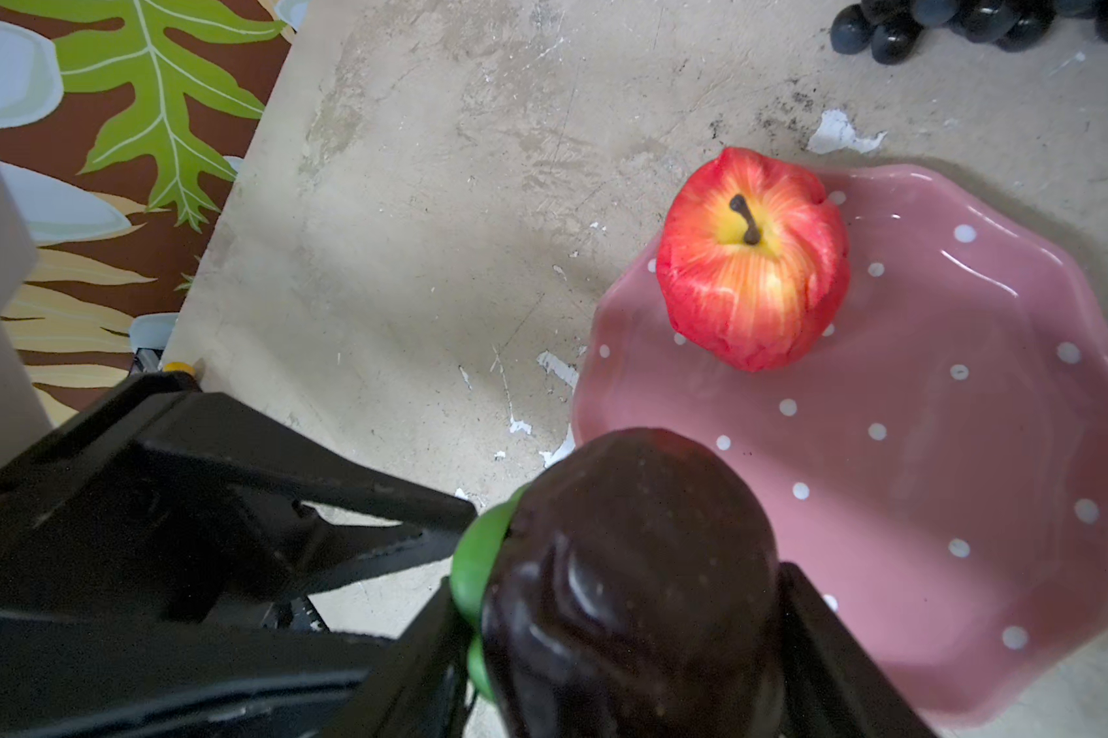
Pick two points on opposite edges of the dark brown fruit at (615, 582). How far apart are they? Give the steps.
True size: about 5.0 cm
Edge pixels: (487, 582), (778, 582)
Size in the image = 778 - 487 = 291 px
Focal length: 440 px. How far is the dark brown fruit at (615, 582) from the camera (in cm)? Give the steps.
Depth = focal length * true size / size in the image = 440 * 5.0 / 291 = 7.6 cm
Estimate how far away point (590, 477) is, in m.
0.082
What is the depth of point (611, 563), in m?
0.070
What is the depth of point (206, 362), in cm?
43.7
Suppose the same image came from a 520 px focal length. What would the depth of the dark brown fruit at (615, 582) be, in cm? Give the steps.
Depth = focal length * true size / size in the image = 520 * 5.0 / 291 = 8.9 cm
